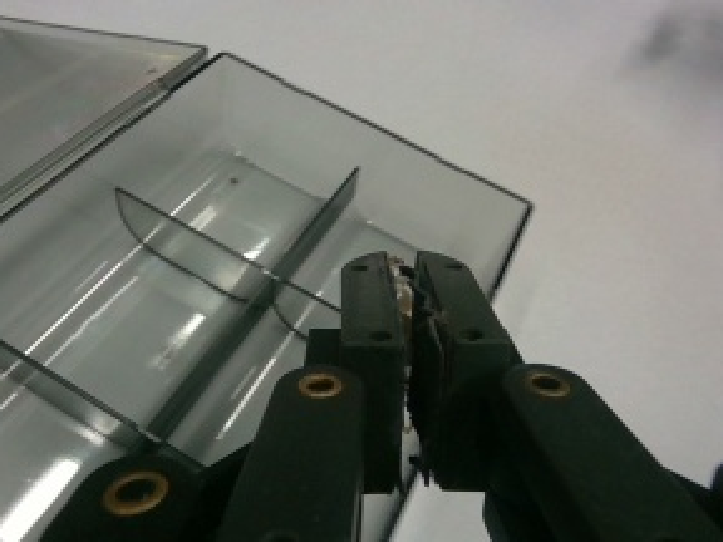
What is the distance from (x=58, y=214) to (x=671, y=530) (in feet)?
0.66

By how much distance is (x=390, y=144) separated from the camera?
19.2 centimetres

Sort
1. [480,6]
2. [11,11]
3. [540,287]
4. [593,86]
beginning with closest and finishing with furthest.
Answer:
[540,287] → [11,11] → [593,86] → [480,6]

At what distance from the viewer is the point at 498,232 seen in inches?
7.69

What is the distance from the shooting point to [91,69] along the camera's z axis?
0.24 metres

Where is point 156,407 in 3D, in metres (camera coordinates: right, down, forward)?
(-0.061, 0.040, 0.159)

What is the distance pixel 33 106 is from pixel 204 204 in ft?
0.28

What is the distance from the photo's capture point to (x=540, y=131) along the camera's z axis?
0.29m

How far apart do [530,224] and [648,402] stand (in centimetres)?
8.6

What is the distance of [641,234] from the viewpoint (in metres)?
0.26

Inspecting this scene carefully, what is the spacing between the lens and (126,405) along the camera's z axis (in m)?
0.16

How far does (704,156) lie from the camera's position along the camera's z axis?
30.7cm

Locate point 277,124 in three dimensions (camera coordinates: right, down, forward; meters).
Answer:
(-0.032, -0.056, 0.207)

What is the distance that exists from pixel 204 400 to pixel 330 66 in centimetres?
18.6

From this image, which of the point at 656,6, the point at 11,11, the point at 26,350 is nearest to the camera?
the point at 26,350

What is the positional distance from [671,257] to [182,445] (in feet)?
0.73

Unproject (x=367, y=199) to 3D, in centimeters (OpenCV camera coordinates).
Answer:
(0.2, -2.8, 21.6)

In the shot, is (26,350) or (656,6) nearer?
(26,350)

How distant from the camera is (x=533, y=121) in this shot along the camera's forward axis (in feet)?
0.95

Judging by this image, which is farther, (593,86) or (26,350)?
(593,86)

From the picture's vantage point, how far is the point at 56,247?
0.18 meters

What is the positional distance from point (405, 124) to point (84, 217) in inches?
5.89

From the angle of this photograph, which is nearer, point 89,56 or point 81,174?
point 81,174
